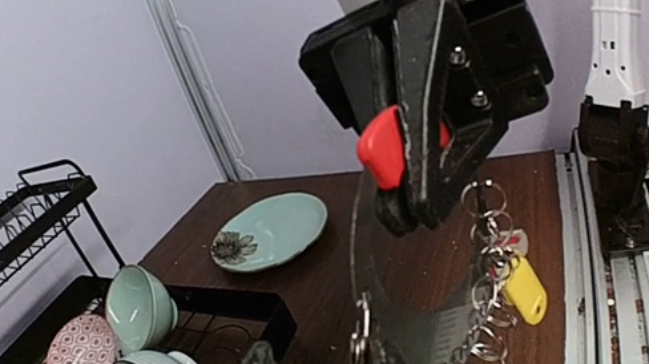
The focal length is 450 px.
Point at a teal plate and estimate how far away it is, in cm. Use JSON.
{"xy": [275, 229], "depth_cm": 71.5}
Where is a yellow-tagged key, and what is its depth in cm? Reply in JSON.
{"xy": [524, 290], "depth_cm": 19.7}
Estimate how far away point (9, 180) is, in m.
0.57
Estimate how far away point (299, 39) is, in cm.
80.7
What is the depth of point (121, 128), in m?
0.78
